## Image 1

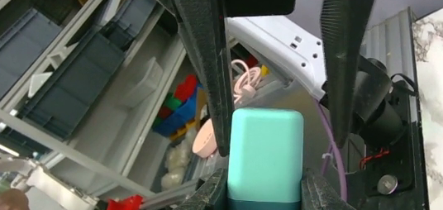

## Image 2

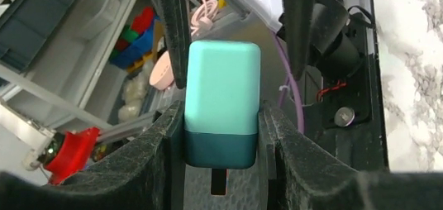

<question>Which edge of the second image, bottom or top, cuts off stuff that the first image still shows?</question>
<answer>Top</answer>
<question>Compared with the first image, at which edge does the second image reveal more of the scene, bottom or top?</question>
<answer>Bottom</answer>
